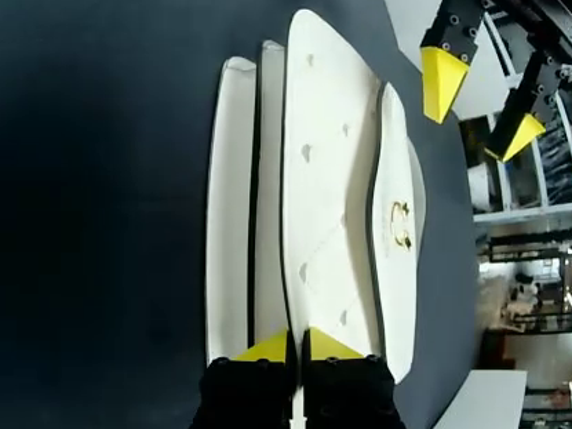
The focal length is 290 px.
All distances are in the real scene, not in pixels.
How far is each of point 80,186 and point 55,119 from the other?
0.03 meters

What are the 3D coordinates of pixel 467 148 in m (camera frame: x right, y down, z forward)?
(1.865, -0.694, 2.535)

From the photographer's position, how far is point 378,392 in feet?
0.22

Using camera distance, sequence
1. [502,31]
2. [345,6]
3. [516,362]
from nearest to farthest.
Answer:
[345,6] < [502,31] < [516,362]

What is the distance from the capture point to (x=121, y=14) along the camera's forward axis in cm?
11.3

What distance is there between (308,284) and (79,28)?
0.17m

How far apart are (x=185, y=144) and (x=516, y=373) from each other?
738 mm

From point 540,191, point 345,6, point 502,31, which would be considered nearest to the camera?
point 345,6

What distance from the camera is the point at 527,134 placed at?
0.13 meters

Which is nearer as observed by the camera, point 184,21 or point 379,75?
point 184,21

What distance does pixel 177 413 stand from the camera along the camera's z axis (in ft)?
0.37

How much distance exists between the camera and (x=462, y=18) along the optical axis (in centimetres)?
10.8

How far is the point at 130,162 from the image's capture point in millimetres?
117

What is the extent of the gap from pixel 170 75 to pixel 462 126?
3278 millimetres

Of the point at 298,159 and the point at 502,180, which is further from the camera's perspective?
the point at 502,180

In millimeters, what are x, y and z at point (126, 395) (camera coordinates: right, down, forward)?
(-73, 80, 98)

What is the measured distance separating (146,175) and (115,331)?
0.233ft

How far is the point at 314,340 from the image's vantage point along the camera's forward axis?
10.0 cm

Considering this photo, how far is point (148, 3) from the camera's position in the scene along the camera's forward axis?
12.4cm

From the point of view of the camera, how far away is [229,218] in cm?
14.6

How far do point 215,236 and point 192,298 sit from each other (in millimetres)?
33

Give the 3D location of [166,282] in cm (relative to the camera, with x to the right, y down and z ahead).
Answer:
(-5.5, 3.0, 12.3)

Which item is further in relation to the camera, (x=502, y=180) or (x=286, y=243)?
(x=502, y=180)
